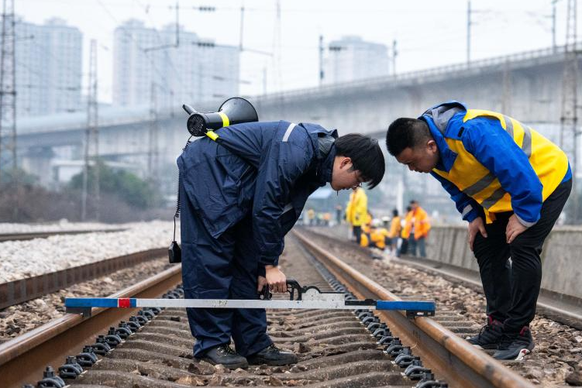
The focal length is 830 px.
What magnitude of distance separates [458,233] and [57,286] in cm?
874

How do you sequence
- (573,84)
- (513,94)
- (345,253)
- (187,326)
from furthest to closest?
(513,94)
(573,84)
(345,253)
(187,326)

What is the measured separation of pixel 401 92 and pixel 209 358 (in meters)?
40.3

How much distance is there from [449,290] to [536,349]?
14.7 ft

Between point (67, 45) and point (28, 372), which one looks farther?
point (67, 45)

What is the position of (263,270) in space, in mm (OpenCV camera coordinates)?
(-154, 436, 4707)

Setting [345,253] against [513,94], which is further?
[513,94]

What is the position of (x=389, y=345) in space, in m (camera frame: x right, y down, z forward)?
(0.55, 0.85, 4.59)

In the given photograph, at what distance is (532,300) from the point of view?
449 centimetres

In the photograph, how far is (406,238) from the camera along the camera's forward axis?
19.7 m

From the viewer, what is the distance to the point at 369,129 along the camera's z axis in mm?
45413

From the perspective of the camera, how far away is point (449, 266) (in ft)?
48.3

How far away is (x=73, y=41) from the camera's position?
7607 centimetres

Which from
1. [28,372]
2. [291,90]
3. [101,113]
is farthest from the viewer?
[101,113]

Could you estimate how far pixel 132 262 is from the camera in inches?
516

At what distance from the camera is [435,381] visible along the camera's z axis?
11.7ft

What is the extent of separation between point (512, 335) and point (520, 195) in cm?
86

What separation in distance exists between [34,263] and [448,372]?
28.2 ft

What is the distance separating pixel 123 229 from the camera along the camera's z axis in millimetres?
31396

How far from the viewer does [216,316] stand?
4542 mm

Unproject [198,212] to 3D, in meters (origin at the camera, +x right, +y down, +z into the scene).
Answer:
(-0.51, 0.10, 4.53)

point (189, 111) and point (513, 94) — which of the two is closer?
point (189, 111)

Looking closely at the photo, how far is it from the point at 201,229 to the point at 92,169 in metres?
52.1
